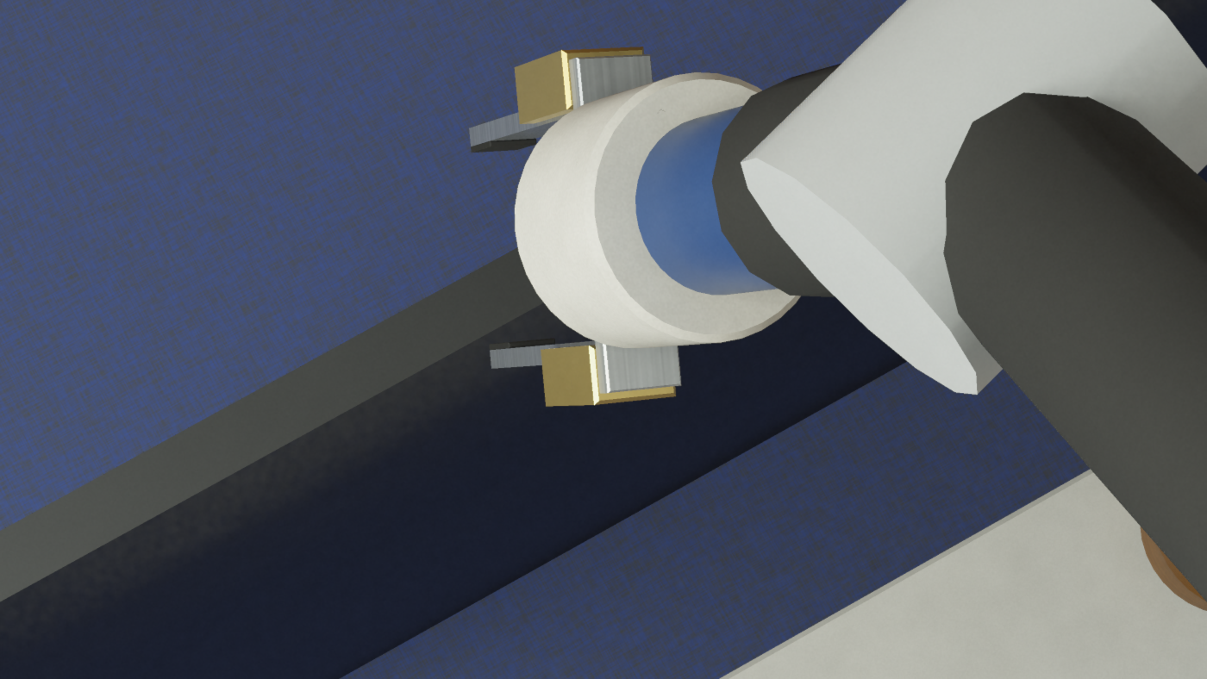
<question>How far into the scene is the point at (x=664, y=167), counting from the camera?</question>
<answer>Roughly 578 millimetres</answer>
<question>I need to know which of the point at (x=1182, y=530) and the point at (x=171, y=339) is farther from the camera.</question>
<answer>The point at (x=171, y=339)</answer>
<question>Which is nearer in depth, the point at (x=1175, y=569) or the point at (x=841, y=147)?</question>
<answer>The point at (x=841, y=147)</answer>
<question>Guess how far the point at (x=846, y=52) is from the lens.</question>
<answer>Roughly 1846 millimetres</answer>
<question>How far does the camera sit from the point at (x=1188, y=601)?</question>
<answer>Roughly 1046 millimetres</answer>
